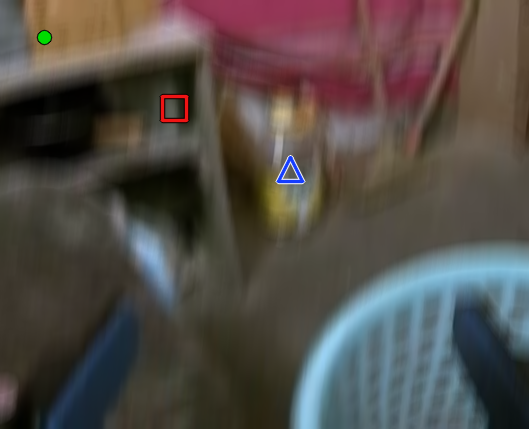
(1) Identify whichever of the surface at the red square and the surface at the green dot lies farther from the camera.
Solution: surface at the red square
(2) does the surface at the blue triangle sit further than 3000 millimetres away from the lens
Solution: No
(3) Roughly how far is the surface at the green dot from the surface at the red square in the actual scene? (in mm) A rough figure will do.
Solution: 263
